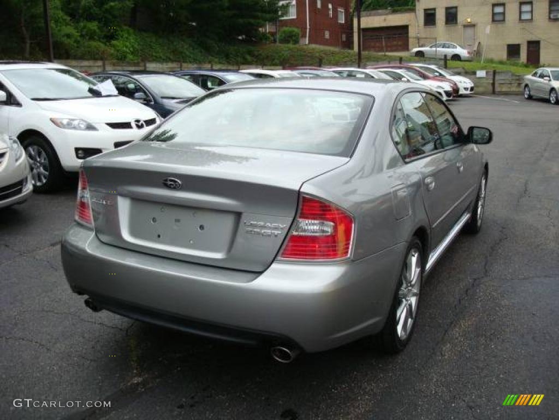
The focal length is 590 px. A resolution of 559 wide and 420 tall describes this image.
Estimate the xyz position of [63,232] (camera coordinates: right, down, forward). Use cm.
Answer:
(-216, 22, 593)

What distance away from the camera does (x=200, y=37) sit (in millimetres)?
37438

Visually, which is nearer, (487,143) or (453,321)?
(453,321)

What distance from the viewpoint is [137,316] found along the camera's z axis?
3.06 metres

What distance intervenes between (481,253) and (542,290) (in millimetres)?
957

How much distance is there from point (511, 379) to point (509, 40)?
172 ft

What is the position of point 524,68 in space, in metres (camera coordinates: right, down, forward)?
(18.45, -10.67, 44.69)

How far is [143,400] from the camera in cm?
298

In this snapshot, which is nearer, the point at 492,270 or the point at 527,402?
the point at 527,402

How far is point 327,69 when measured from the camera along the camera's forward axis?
22547mm

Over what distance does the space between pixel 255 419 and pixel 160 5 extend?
34.9 meters

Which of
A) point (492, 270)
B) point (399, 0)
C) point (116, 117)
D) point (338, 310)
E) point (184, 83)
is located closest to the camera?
point (338, 310)

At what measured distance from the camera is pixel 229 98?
4074mm

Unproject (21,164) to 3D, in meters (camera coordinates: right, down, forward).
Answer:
(-2.65, -0.46, 6.10)

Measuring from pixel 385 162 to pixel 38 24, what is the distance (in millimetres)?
24494

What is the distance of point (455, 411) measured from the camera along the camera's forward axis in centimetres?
289

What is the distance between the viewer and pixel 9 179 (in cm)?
588

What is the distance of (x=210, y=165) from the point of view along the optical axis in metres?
2.94

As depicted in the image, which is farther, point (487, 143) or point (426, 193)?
point (487, 143)

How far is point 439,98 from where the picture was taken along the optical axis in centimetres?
498

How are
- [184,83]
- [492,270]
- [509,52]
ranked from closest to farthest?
[492,270] < [184,83] < [509,52]

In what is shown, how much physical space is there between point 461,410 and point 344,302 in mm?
808

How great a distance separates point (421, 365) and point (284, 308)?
1.10m
